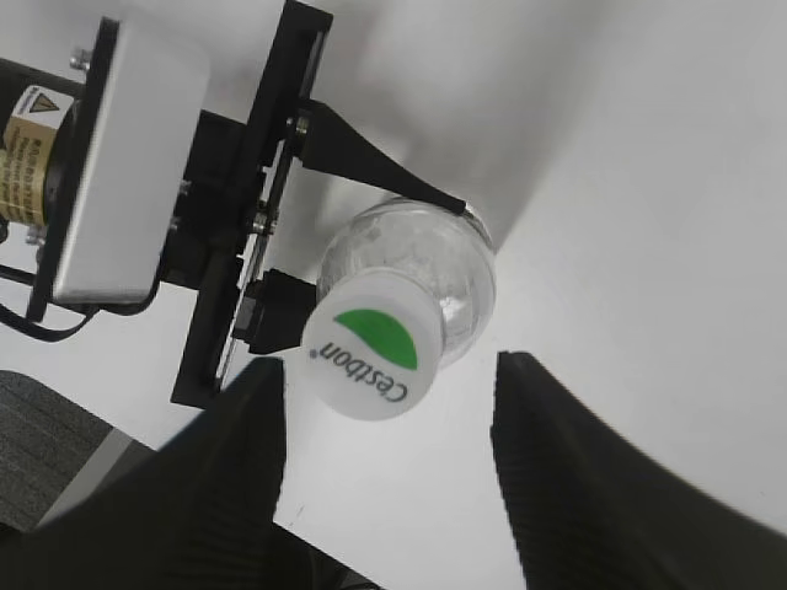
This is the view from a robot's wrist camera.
[request] Set the gripper width for the cap seen at <373, 341>: how wide is it?
[reply] around 2.9 cm
